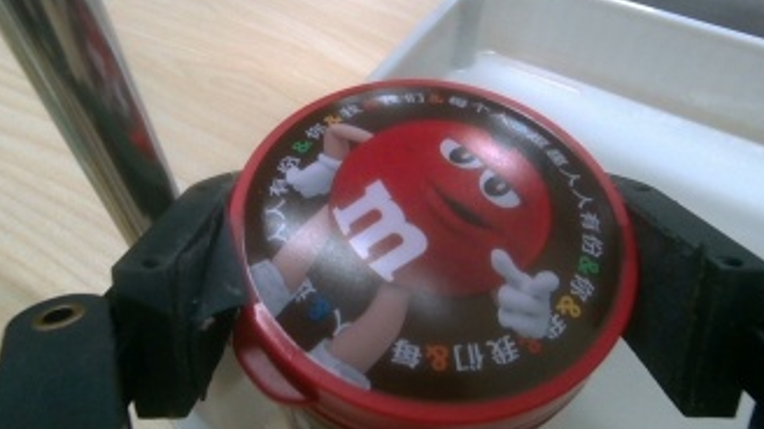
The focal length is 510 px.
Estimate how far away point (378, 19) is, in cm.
32.8
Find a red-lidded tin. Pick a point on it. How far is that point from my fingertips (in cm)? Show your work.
Where the fingertips would meet: pixel (409, 199), depth ≈ 11.2 cm
Red-lidded tin: pixel (429, 217), depth ≈ 8.0 cm
Forward = object depth - fingertip depth = 8.0 - 11.2 = -3.2 cm
Right of the fingertips ≈ 0.1 cm
Down from the fingertips ≈ 0.1 cm
Straight-line distance = √(forward² + right² + down²) = √((-3.2)² + 0.1² + 0.1²) = 3.2 cm
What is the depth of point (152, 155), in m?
0.08
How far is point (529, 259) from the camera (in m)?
0.08
